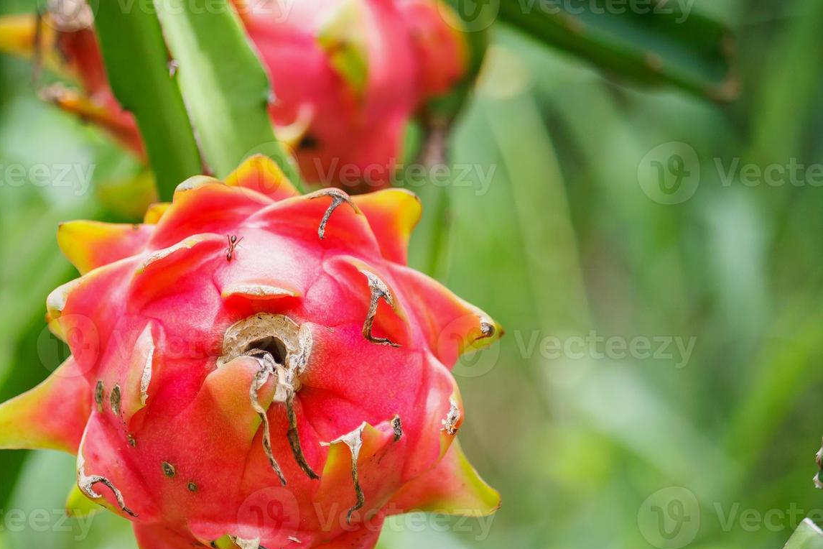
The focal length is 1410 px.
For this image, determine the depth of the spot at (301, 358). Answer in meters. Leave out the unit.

0.318

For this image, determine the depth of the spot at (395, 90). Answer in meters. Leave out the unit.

0.417

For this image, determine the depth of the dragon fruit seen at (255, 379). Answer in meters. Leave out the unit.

0.311

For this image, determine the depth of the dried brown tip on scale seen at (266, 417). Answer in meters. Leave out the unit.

0.312

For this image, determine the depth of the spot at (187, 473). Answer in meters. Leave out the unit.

0.317

